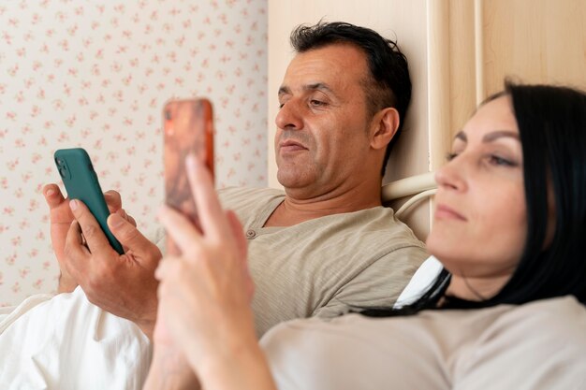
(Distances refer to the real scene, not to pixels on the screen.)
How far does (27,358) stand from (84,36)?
1459 mm

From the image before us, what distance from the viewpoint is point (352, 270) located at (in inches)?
53.2

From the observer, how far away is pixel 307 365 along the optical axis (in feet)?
2.56

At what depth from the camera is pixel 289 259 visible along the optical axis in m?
1.42

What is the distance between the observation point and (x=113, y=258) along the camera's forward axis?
1183mm

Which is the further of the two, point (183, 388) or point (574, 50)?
point (574, 50)

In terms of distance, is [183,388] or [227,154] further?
[227,154]

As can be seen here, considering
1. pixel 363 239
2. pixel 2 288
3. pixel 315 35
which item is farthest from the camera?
pixel 2 288

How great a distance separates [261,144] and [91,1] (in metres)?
0.73

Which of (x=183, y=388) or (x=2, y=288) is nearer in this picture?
(x=183, y=388)

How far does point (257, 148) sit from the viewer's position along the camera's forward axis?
8.50ft

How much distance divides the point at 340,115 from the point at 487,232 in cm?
82

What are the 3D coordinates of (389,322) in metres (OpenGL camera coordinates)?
(0.11, -0.14, -0.82)

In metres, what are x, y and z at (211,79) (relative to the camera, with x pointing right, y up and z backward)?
(-0.28, 0.39, -2.54)

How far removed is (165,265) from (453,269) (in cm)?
41

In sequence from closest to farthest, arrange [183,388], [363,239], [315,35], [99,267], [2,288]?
[183,388] < [99,267] < [363,239] < [315,35] < [2,288]

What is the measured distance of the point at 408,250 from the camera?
1.37 meters

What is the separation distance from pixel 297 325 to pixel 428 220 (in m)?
0.73

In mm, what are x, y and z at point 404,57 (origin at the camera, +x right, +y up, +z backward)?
(247, 304, -1654)

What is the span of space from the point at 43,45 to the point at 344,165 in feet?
4.09

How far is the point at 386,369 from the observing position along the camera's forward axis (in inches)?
30.5

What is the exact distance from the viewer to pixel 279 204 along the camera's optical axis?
1.74 meters

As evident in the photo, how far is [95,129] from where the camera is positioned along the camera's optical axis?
241 centimetres
